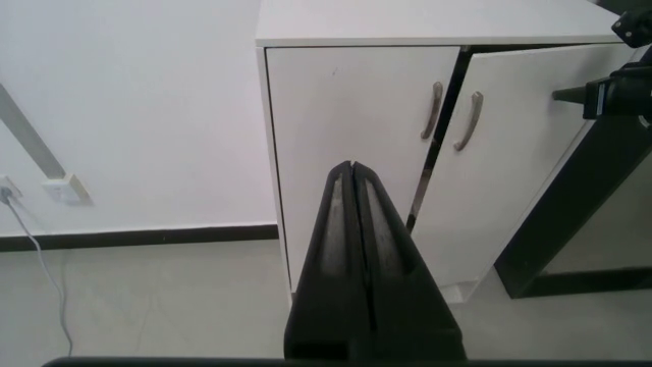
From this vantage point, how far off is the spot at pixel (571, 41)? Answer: 16.8 in
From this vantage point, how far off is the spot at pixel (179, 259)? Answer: 41.6 in
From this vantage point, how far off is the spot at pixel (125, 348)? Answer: 34.9 in
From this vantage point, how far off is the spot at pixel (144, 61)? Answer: 26.6 in
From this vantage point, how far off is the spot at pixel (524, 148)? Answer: 22.0 in
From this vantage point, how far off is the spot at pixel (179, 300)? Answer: 38.3 in
